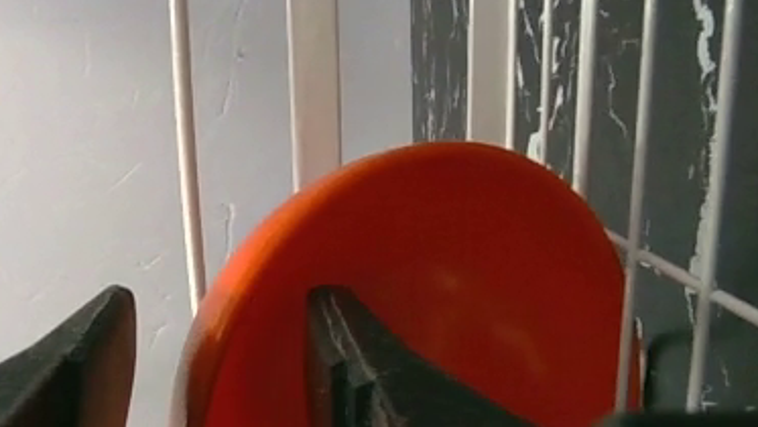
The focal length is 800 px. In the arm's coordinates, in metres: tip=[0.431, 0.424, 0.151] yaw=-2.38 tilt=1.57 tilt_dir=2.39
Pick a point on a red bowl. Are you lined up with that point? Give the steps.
Red bowl: at (462, 242)
Spot straight below the gripper: (250, 300)
Error right in the image ≈ 0.008 m
Error up in the image ≈ -0.017 m, ignoring height (the point only appears above the landing spot because of the viewpoint)
Image right, in the arm's axes = (cos(yaw), sin(yaw)) = (cos(-2.38), sin(-2.38)) = (-0.724, -0.690)
Image up, in the arm's axes = (-sin(yaw), cos(yaw)) = (0.690, -0.724)
Move = error right * image right + error up * image up = 0.008 * (-0.724, -0.690) + (-0.017) * (0.690, -0.724) = (-0.018, 0.007) m
Goal = tip + move = (0.431, 0.424) + (-0.018, 0.007) = (0.413, 0.431) m
Distance to move = sqrt((-0.018)^2 + 0.007^2) = 0.019 m
Lined up (within 0.02 m)? 0.019 < 0.02, so yes
